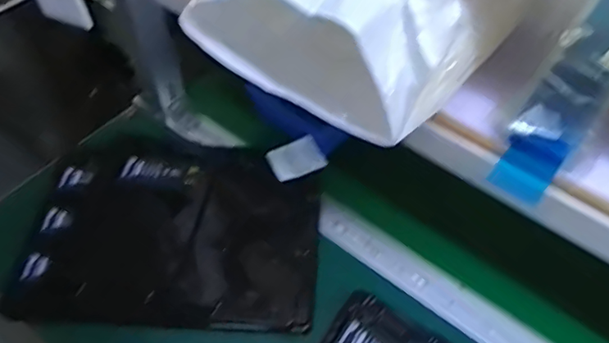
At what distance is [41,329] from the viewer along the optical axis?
1.873ft

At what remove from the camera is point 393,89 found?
0.389 m

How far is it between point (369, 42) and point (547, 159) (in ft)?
0.576

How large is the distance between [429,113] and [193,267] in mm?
320

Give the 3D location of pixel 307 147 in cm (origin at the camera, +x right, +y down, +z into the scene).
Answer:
(0.5, -3.0, 68.8)

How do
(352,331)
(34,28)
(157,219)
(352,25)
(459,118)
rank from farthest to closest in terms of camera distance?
1. (34,28)
2. (157,219)
3. (352,331)
4. (459,118)
5. (352,25)

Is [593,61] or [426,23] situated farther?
[593,61]

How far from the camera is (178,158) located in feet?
2.257

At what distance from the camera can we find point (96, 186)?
66.8 cm

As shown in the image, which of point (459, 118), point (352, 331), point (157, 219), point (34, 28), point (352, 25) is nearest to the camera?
point (352, 25)

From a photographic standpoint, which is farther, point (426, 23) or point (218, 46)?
point (218, 46)

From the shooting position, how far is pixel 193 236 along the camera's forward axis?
2.085ft

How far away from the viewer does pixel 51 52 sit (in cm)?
136.7

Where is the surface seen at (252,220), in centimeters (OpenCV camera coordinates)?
(-6.2, 5.8, 64.7)

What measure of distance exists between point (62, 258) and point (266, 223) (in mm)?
232

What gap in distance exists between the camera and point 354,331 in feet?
1.844

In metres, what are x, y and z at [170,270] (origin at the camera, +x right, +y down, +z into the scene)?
(-0.148, 0.110, 0.606)

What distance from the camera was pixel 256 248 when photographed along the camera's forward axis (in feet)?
2.062

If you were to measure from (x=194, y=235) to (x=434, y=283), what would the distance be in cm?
28.3

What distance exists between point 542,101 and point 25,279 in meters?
0.547

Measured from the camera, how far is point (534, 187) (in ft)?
1.420

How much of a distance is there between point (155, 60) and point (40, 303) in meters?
0.316
